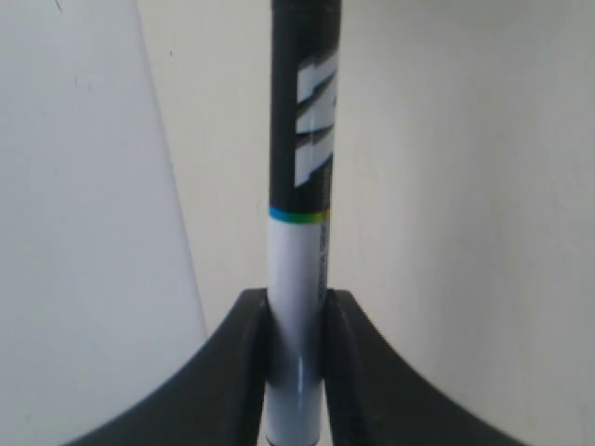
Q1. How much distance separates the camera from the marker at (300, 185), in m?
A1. That's 0.09 m.

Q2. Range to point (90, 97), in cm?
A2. It's roughly 24 cm from the lens.

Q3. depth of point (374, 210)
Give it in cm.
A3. The depth is 16 cm.

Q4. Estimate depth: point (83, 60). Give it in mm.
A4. Around 238 mm.

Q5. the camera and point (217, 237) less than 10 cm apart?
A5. no

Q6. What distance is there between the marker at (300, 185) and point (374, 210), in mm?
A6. approx 69 mm

